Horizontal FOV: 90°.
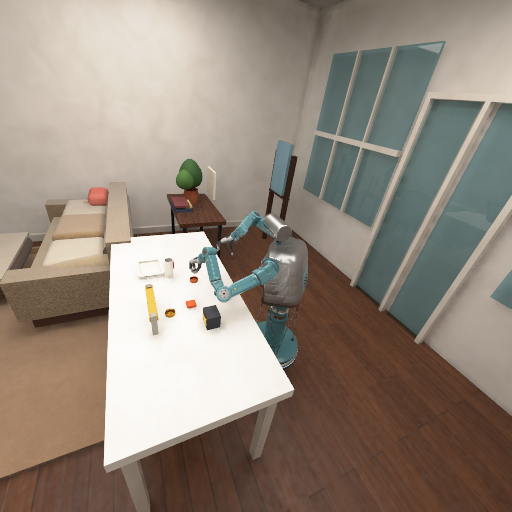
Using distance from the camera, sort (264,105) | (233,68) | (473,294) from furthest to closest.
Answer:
(264,105)
(233,68)
(473,294)

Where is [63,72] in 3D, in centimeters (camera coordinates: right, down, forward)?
(-214.3, -204.2, 281.1)

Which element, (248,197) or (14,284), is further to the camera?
(248,197)

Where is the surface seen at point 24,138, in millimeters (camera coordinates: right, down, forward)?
(-2713, -1377, 2960)

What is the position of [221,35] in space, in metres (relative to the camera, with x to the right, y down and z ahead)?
(-0.440, -2.809, 3.218)

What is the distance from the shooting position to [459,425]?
2027mm

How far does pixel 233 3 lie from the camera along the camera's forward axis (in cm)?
310.4

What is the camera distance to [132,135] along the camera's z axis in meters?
3.38

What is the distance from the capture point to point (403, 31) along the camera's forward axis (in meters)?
2.58

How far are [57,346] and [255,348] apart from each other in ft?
6.05

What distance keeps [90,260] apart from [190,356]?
1470 mm

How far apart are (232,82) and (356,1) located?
1.73m

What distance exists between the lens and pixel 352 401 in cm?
208.2

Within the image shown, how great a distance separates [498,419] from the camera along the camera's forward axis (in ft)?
6.93

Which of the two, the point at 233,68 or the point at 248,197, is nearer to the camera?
the point at 233,68

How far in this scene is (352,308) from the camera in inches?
121.57

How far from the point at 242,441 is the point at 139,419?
1.01 meters

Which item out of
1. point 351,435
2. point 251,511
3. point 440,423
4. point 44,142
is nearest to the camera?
point 251,511

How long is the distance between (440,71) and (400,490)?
11.051 ft

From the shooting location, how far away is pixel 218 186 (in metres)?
4.25

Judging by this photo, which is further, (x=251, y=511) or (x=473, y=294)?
(x=473, y=294)

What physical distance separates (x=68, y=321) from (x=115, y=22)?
320.5 cm

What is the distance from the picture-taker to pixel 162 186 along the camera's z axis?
12.728 feet
